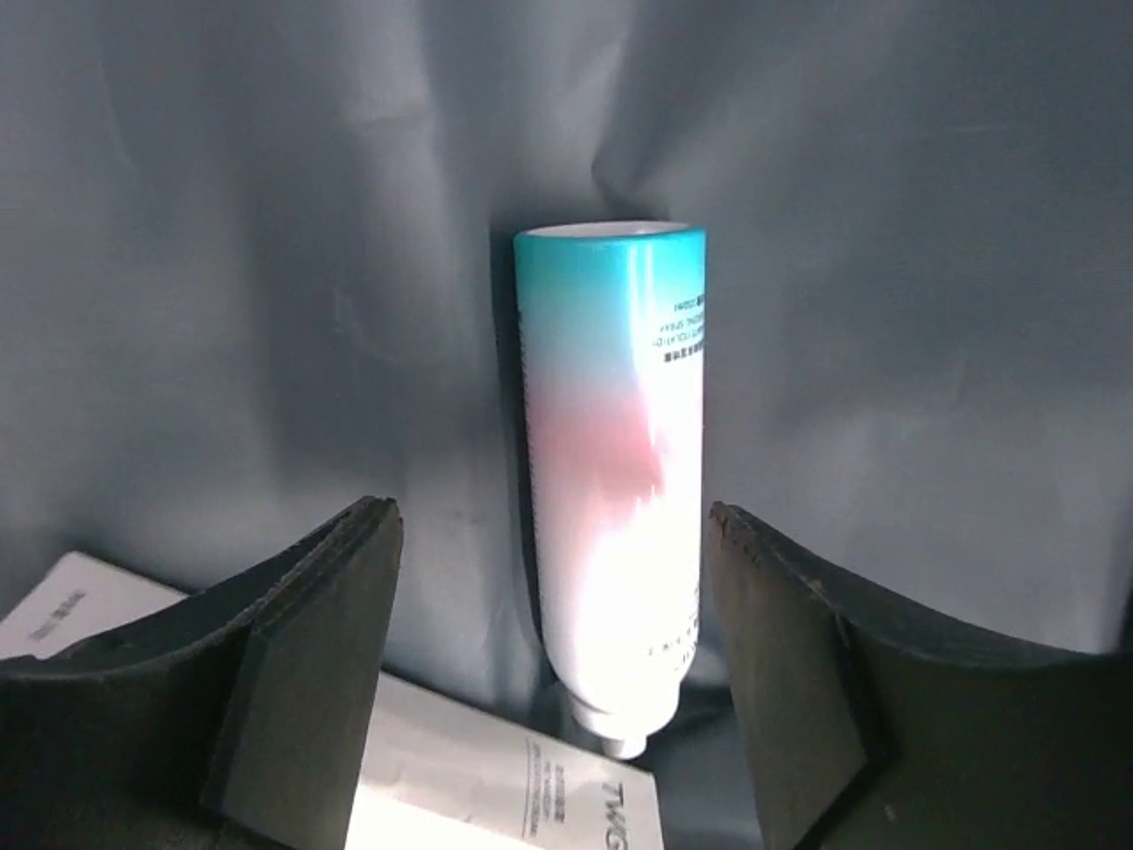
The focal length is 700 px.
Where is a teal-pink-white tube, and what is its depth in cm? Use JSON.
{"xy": [611, 461], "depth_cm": 15.9}
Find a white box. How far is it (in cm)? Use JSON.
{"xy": [496, 780], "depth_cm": 17.3}
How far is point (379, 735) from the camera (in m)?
0.17
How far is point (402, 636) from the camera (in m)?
0.18
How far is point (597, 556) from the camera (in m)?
0.17
